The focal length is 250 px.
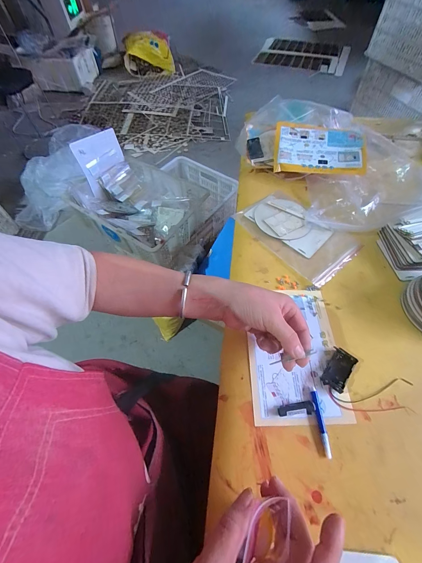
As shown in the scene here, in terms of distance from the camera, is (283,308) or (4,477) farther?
(283,308)

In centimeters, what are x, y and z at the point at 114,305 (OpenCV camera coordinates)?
(-13.3, 3.2, 35.0)

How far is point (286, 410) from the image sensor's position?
0.339 m

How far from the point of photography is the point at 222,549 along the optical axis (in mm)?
205

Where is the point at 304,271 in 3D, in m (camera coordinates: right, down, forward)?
(0.177, -0.020, 0.462)

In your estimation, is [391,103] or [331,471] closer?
[331,471]

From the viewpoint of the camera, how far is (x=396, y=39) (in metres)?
1.154

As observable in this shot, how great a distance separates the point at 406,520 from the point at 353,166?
0.613m

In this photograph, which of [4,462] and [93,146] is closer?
[4,462]

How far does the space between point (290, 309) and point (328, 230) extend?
0.884 feet

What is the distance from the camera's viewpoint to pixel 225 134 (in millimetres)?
2204

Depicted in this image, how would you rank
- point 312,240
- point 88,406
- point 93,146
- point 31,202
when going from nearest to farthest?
point 88,406 < point 312,240 < point 93,146 < point 31,202

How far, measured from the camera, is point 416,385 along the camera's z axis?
1.161 ft

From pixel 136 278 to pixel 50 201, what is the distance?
1.663 meters

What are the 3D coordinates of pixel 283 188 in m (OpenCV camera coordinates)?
(0.182, -0.233, 0.605)

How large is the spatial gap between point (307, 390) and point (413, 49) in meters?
1.702

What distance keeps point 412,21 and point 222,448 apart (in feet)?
6.015

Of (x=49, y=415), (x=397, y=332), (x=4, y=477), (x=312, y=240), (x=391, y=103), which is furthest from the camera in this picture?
(x=391, y=103)

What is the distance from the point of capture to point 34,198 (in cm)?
166.1

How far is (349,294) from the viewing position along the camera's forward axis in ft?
1.430

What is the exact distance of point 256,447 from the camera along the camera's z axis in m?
0.325

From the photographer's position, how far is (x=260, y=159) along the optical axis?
0.603m

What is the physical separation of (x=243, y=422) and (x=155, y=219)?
0.907 metres
